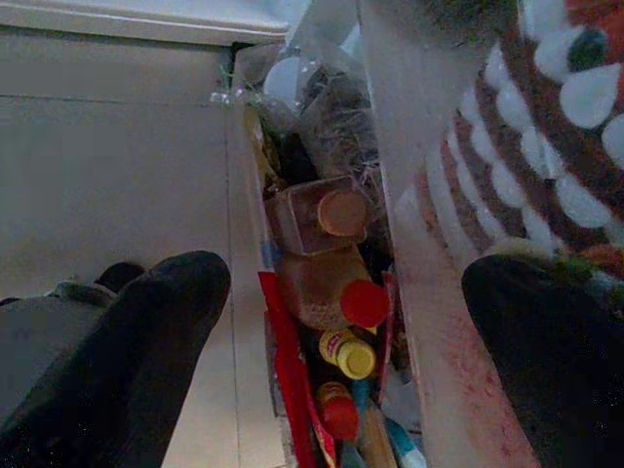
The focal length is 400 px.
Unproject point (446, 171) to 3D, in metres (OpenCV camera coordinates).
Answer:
(0.041, -0.018, 0.122)

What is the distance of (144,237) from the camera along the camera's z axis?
22.92 inches

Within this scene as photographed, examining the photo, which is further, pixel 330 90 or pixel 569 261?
pixel 330 90

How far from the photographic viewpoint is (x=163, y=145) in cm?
58.2

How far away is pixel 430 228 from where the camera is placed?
13.6 centimetres

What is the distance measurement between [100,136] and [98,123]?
0.02m

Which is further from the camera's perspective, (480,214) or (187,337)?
(480,214)

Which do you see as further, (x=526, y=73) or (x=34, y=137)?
(x=34, y=137)

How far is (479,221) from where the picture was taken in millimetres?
110

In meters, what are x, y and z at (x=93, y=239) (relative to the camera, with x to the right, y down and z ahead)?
(-0.311, 0.014, 0.560)

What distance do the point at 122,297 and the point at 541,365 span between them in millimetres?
77

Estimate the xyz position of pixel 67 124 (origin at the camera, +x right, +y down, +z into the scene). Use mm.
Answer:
(-338, -145, 545)

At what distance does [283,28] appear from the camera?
0.58 metres

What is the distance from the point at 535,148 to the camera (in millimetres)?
85

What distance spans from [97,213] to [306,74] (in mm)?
363

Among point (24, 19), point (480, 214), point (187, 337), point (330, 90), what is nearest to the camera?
point (187, 337)

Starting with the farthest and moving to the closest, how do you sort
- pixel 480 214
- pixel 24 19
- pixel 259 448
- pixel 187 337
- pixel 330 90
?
pixel 259 448
pixel 24 19
pixel 330 90
pixel 480 214
pixel 187 337

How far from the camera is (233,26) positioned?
0.57m

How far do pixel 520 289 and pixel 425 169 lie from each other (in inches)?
2.57

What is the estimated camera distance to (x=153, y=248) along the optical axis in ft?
1.92

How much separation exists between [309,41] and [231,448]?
608 millimetres

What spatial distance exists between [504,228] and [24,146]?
624 mm

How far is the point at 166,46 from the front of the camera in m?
0.56
